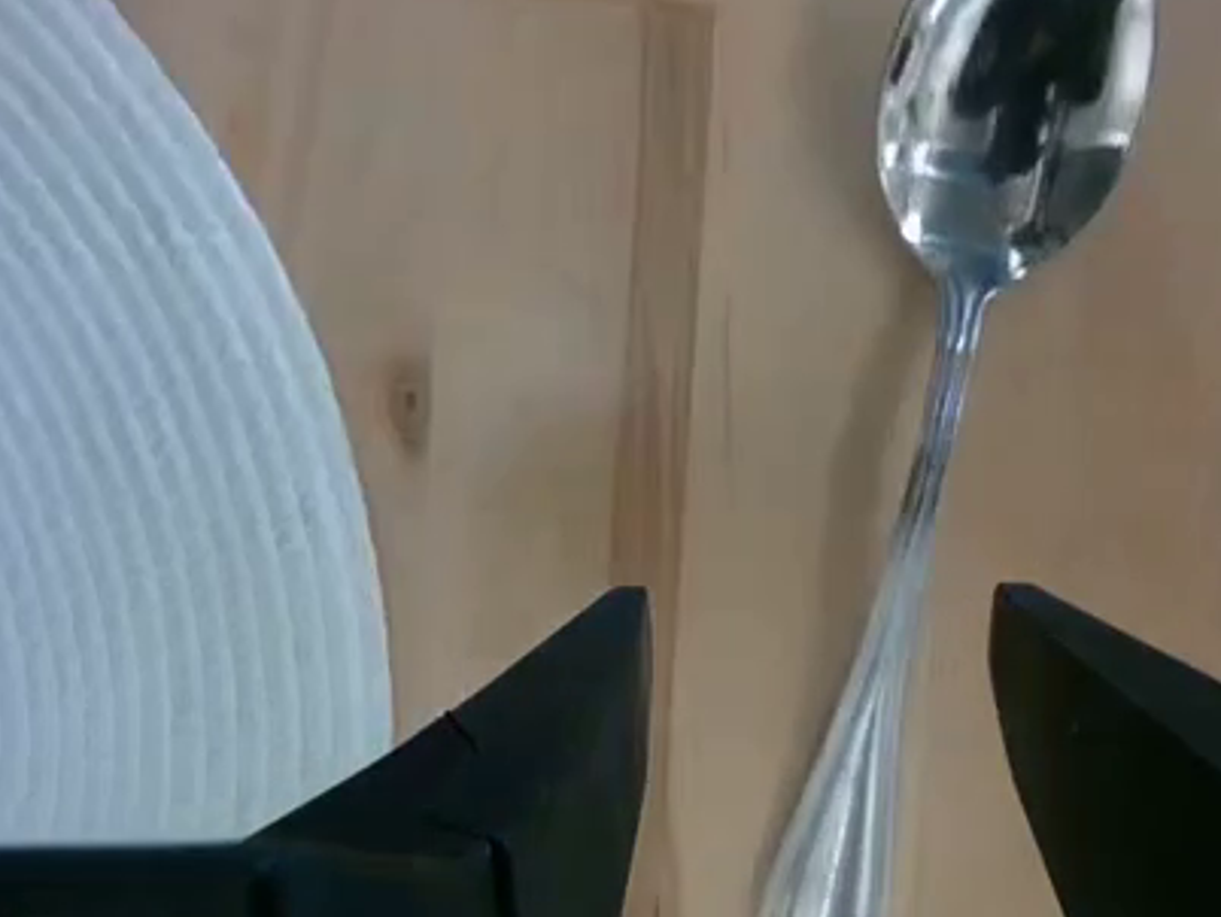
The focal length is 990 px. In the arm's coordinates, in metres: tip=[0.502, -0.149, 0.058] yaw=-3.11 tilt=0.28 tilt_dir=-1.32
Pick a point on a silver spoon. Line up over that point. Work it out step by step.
Silver spoon: at (943, 426)
Where the gripper would land: (832, 556)
Error right in the picture ≈ 0.018 m
Error up in the picture ≈ 0.021 m
Picture right, in the arm's axes = (cos(yaw), sin(yaw)) = (cos(-3.11), sin(-3.11)) = (-1.000, -0.032)
Picture up, in the arm's axes = (-sin(yaw), cos(yaw)) = (0.032, -1.000)
Move = error right * picture right + error up * picture up = 0.018 * (-1.000, -0.032) + 0.021 * (0.032, -1.000) = (-0.017, -0.022) m
Goal = tip + move = (0.502, -0.149) + (-0.017, -0.022) = (0.485, -0.171) m
Distance to move = sqrt((-0.017)^2 + (-0.022)^2) = 0.028 m
Lined up already (within 0.02 m)? 0.028 >= 0.02, so no
